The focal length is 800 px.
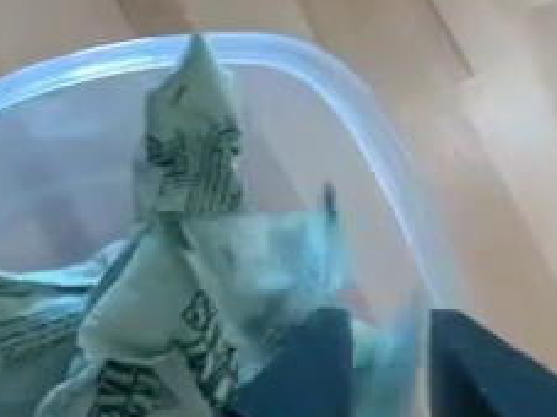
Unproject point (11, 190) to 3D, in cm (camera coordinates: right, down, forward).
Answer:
(-5.3, -0.4, 16.4)

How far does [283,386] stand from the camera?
8.0 centimetres

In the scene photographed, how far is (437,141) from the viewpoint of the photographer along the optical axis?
239mm

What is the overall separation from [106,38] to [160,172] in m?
0.074

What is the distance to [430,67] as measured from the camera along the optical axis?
0.815 feet

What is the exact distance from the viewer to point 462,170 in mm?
241

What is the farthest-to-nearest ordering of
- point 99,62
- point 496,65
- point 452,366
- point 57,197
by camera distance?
point 496,65
point 57,197
point 99,62
point 452,366

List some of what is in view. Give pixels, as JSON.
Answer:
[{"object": "pale green packet", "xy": [376, 325]}]

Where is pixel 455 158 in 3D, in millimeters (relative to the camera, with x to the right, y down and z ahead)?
(54, -15, 240)

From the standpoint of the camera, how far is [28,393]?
133 millimetres

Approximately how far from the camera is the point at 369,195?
0.144 metres

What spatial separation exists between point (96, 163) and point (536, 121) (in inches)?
6.31

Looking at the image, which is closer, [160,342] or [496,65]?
[160,342]

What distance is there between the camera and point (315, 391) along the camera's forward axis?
0.262ft

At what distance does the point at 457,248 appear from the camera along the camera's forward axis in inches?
8.98

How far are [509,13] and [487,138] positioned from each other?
5.8 centimetres

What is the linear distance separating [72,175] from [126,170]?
12 mm

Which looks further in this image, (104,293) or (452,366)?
(104,293)
